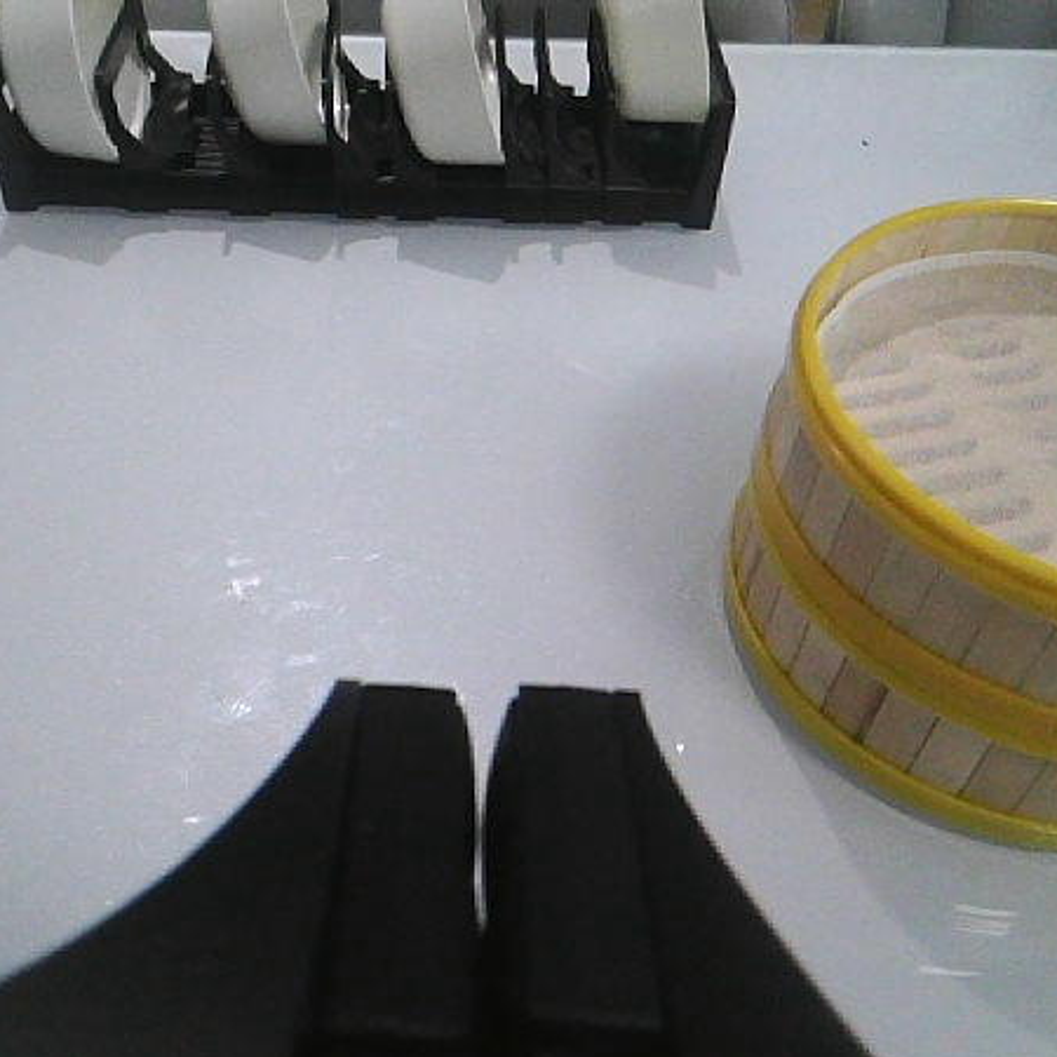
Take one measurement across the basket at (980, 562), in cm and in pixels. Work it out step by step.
True size ≈ 23.9 cm
Opposite edges: (979, 203), (979, 832)
Size in pixels = 832 - 203 = 629 px
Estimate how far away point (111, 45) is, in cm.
63.6
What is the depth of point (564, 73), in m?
0.78
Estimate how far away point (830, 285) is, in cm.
42.2
